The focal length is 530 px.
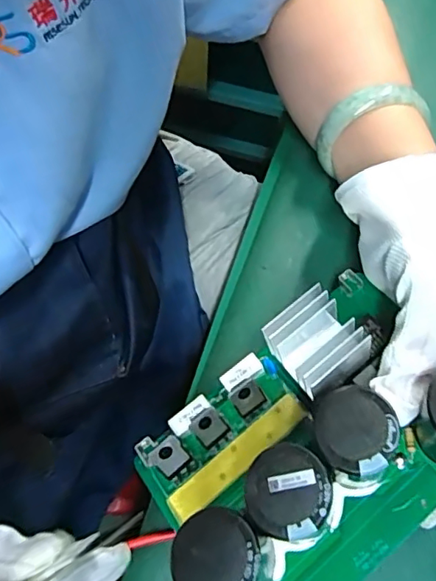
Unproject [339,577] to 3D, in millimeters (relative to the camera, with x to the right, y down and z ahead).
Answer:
(54, 126, 245)

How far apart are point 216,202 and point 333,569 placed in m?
0.28

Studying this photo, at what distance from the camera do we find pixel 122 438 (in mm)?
559

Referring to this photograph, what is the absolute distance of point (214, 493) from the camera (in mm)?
271

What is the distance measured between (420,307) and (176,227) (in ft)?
0.79

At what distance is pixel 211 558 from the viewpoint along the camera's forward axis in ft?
0.70

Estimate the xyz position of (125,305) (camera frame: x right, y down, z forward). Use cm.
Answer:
(-7.0, 1.0, 41.6)

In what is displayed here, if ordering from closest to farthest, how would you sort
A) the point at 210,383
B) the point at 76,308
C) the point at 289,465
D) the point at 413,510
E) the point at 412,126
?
the point at 289,465 < the point at 413,510 < the point at 412,126 < the point at 210,383 < the point at 76,308

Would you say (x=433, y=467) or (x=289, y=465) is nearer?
(x=289, y=465)

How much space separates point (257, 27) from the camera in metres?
0.34

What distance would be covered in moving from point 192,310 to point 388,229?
21.7 cm

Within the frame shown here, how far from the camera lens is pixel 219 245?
431mm

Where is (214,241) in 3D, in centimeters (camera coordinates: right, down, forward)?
(-0.2, -4.2, 43.3)

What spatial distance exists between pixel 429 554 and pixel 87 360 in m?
0.26

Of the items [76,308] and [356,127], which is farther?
[76,308]

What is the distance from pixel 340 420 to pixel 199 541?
7.2 cm

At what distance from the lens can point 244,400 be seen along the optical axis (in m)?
0.27

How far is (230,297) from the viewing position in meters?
0.32

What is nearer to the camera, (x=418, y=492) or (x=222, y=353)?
(x=418, y=492)

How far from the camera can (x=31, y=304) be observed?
38.3 cm

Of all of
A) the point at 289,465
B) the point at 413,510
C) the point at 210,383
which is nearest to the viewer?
the point at 289,465

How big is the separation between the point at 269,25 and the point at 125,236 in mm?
190

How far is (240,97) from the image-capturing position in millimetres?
643
